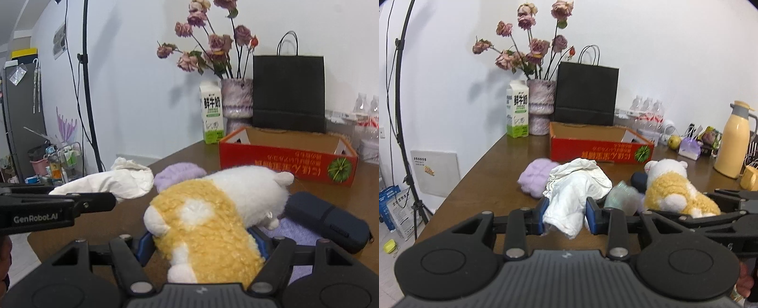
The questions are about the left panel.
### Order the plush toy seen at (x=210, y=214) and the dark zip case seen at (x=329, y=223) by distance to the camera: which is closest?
the plush toy

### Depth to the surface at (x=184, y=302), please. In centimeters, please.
approx. 4.5 centimeters

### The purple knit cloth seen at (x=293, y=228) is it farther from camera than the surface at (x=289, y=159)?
no

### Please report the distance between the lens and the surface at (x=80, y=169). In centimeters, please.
approx. 178.5 centimeters

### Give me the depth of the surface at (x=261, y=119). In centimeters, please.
approx. 69.6 centimeters

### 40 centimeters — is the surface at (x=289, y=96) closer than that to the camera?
no

